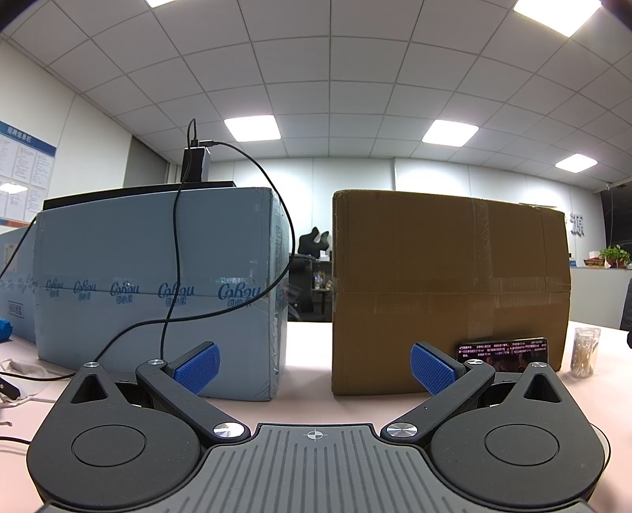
I need to know which of pixel (260, 143) and pixel (114, 243) is farther from the camera. Answer in a sentence.
Answer:
Pixel (260, 143), it's more distant.
Check whether the camera can see a black charger. (yes/no)
Answer:
yes
How far does the camera sit from pixel (185, 85)? Tell me briefly.
Answer:
212.3 centimetres, roughly.
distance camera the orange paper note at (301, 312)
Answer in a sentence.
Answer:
I don't see any orange paper note in this image.
Point to the pale pink table, then give the depth in cm.
Answer:
(307, 379), 44.0 centimetres
